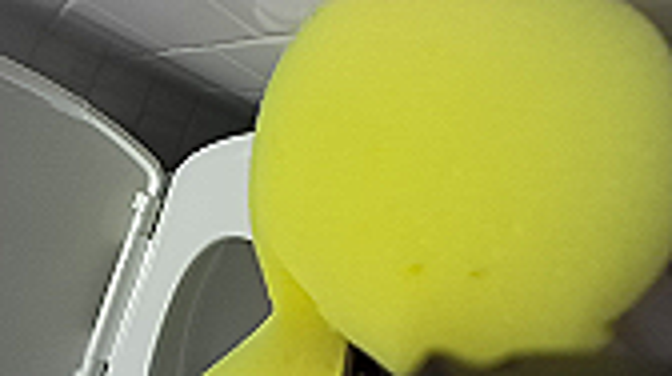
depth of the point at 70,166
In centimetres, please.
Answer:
It's roughly 35.0 cm from the lens.
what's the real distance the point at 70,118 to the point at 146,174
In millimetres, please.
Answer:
Looks like 86 mm.
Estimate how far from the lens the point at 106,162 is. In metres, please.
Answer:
Its depth is about 0.362 m.
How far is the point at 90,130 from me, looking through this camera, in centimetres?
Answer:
That's 35.1 cm.
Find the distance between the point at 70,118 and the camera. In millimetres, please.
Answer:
That's 339 mm.
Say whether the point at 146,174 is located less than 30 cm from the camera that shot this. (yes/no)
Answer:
no
